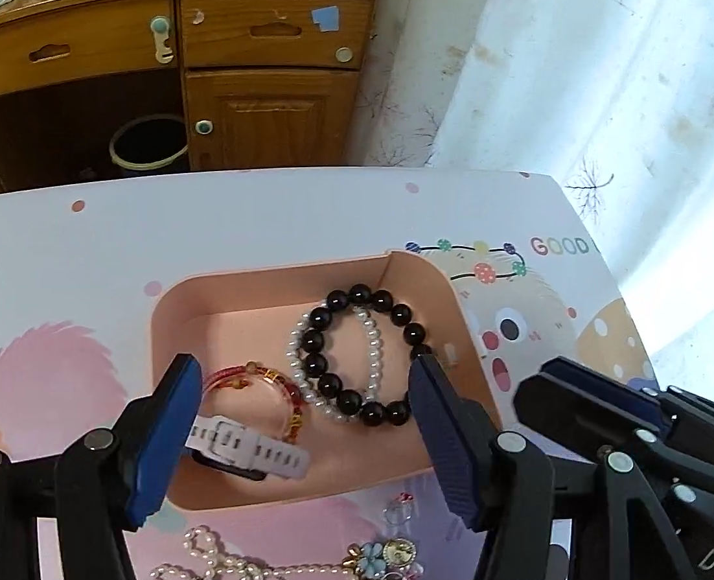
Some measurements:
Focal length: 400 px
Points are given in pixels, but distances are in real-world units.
The estimated distance from the spot at pixel column 98, row 225 to the spot at pixel column 253, row 174 is 13.7cm.
From the lens, the spot at pixel column 253, row 174 is about 32.0cm away.
The spot at pixel column 372, row 183 lies at roughly 34.3cm from the camera.
Along the camera's viewing axis, the spot at pixel column 98, row 225 is 26.1cm out.
Between the spot at pixel column 328, row 131 and the spot at pixel column 57, row 362, the one closer to the camera is the spot at pixel column 57, row 362.
The spot at pixel column 29, row 507 lies at a distance from the spot at pixel column 57, row 362 of about 19.5cm.
